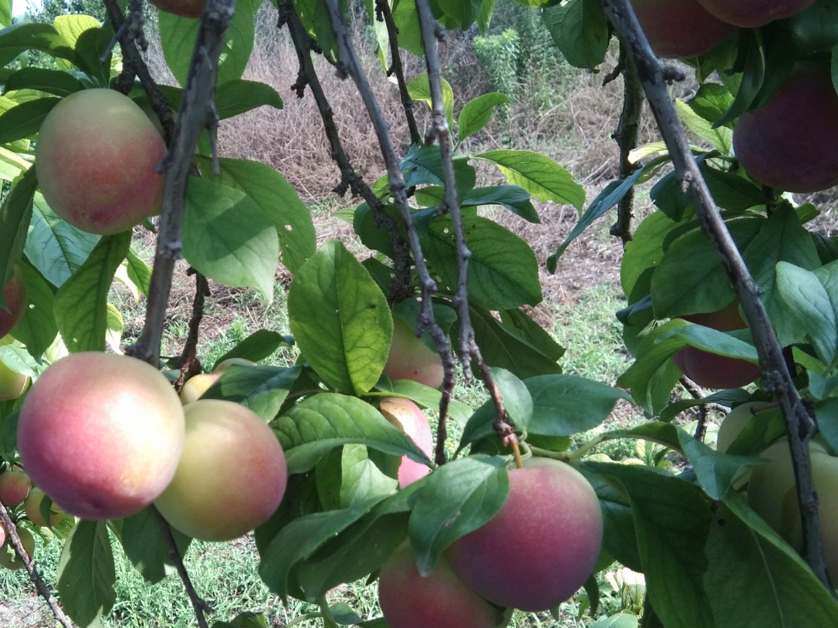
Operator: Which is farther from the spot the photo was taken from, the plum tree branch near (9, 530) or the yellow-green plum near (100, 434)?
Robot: The plum tree branch.
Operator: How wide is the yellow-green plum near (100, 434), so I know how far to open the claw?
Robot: 48 mm.
